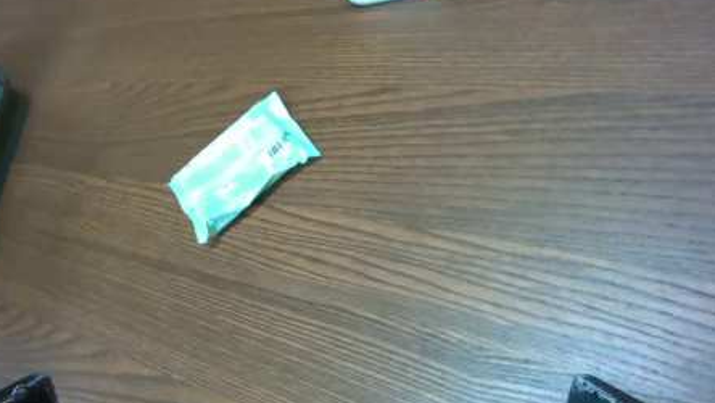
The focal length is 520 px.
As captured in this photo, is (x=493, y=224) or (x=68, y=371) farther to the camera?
(x=68, y=371)

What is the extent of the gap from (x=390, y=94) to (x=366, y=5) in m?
0.11

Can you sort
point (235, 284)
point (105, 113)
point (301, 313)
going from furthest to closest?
point (105, 113), point (235, 284), point (301, 313)

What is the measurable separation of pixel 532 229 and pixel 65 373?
427mm

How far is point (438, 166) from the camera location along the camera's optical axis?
405mm

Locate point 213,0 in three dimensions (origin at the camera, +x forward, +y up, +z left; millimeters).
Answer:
(604, 236, 170)

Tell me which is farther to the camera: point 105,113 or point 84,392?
point 105,113

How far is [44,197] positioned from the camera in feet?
1.90

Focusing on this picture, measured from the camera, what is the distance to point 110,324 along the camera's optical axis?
464 mm

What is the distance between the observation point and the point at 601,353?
0.32 meters

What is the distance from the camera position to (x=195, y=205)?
1.471 feet

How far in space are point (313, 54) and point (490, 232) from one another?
0.25 m

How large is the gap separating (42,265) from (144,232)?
0.14m

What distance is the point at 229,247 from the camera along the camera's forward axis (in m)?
0.45

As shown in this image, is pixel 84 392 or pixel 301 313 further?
pixel 84 392

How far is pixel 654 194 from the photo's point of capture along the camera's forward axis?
34.3cm

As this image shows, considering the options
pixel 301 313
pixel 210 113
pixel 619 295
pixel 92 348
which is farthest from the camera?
pixel 210 113

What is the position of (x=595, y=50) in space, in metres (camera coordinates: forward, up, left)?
(0.398, 0.109, -0.172)

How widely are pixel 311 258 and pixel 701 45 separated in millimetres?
307

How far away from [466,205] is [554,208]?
5.8 cm

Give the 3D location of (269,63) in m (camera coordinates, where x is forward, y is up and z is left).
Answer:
(0.524, 0.139, 0.089)

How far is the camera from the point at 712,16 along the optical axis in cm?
37.6

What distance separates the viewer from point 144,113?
569 mm
